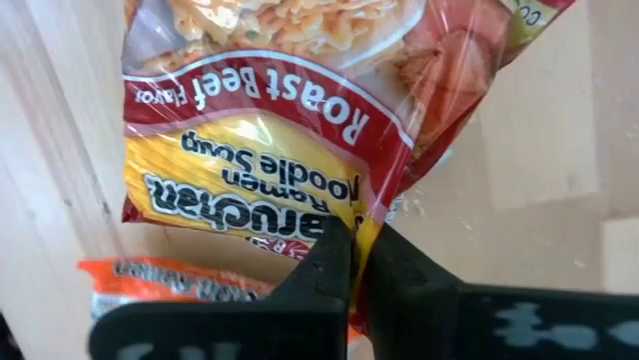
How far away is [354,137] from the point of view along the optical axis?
0.091m

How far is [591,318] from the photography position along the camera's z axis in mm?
35

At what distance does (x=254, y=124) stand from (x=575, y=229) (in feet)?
0.501

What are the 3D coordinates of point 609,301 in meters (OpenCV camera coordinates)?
(0.032, 0.013, 0.035)

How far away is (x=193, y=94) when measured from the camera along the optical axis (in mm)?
101

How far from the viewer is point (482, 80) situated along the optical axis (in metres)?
0.084

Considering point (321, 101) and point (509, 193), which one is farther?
point (509, 193)

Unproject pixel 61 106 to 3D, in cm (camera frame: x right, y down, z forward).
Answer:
(-12.4, -3.6, 15.4)

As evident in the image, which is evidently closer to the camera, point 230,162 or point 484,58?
point 484,58

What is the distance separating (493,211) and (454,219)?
0.018m

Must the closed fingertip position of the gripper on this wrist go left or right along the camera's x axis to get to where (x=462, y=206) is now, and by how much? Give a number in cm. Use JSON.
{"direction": "right", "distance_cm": 5.6}

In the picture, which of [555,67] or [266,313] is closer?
[266,313]

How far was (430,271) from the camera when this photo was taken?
0.224ft

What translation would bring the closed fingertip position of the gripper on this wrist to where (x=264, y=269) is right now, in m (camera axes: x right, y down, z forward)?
(-0.039, 0.027, 0.057)

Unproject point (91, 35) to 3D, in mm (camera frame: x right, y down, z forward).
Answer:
(-103, -66, 145)

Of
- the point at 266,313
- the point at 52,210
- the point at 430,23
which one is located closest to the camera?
the point at 266,313

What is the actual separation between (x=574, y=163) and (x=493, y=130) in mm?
39

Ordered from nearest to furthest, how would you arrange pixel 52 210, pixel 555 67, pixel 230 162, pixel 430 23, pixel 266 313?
pixel 266 313, pixel 430 23, pixel 230 162, pixel 555 67, pixel 52 210

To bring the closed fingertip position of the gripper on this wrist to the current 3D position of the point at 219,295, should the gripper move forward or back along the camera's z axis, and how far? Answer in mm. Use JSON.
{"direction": "forward", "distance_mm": 39}

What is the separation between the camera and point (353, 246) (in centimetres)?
8.8

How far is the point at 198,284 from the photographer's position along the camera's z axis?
0.149 metres

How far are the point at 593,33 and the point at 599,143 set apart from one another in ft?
0.149

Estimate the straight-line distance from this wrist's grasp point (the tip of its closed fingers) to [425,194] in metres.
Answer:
0.058

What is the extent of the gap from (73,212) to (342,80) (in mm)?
162

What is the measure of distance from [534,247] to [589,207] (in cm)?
2.9

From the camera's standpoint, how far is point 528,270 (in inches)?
6.12

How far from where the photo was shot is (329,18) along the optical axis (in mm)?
88
